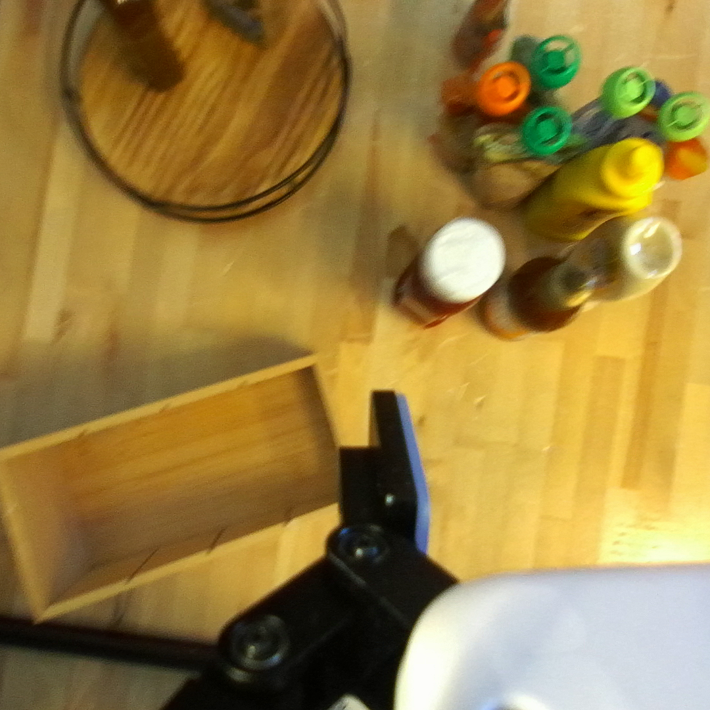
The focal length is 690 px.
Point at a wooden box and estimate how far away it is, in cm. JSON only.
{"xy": [136, 492], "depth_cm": 60.7}
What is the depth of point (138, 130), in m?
0.598
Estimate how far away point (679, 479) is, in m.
0.613
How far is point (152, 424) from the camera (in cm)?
60.6
